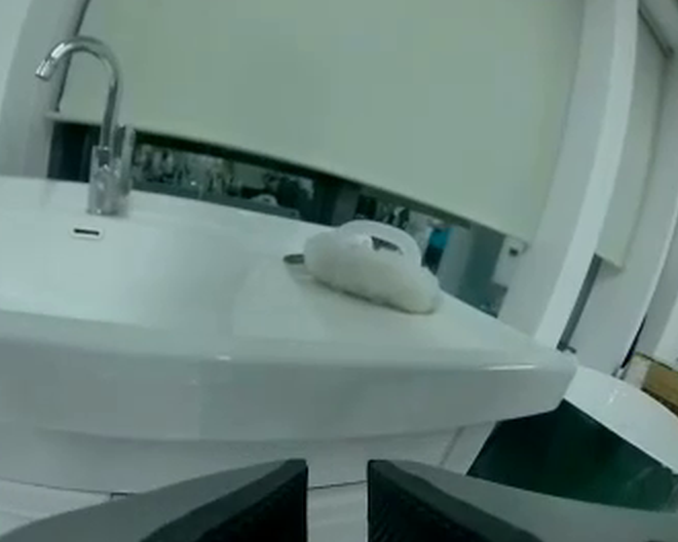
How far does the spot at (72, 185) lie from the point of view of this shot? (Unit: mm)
448
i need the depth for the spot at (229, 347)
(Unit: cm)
12.8
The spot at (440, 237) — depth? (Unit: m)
1.562
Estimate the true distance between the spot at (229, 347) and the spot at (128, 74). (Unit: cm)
77.4
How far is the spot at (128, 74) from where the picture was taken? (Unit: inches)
22.4
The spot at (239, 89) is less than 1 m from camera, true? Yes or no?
Yes
